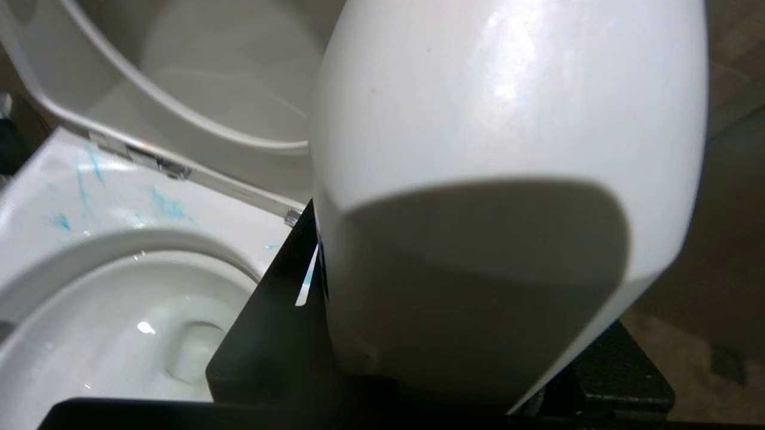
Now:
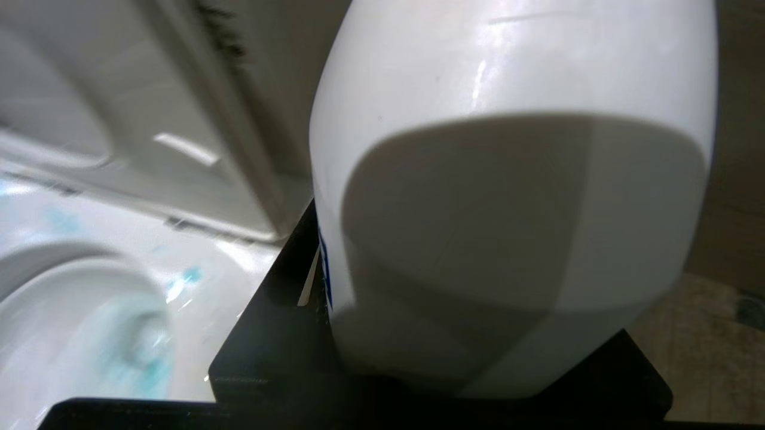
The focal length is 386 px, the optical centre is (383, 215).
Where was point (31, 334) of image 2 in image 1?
[78, 331]
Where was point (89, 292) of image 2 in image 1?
[149, 289]
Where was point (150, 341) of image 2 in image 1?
[197, 353]
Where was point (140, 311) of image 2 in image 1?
[194, 317]
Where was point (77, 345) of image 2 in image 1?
[122, 350]
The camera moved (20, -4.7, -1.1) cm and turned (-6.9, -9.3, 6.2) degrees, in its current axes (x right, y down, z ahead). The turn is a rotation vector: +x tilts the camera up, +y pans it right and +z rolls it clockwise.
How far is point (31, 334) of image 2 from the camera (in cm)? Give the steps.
In image 1: (78, 331)
Lens distortion: small
With the camera's turn undone = (78, 331) rotated by (6.9, 9.3, -6.2) degrees = (186, 298)
Shift in x = 186 - 31 = 155 px
Pixels from centre = 186 - 383 = -197 px
Depth = (focal length * move right - pixels from centre * move ahead) / shift = (386 * 20 - (-197) * (-1.1)) / 155 = (7720 - 216.7) / 155 = 7503.3 / 155 = 48.4 cm
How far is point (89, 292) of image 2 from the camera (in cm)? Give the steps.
In image 1: (149, 289)
Lens distortion: small
With the camera's turn undone = (149, 289) rotated by (6.9, 9.3, -6.2) degrees = (237, 257)
Shift in x = 237 - 89 = 148 px
Pixels from centre = 237 - 383 = -146 px
Depth = (focal length * move right - pixels from centre * move ahead) / shift = (386 * 20 - (-146) * (-1.1)) / 148 = (7720 - 160.6) / 148 = 7559.4 / 148 = 51.1 cm
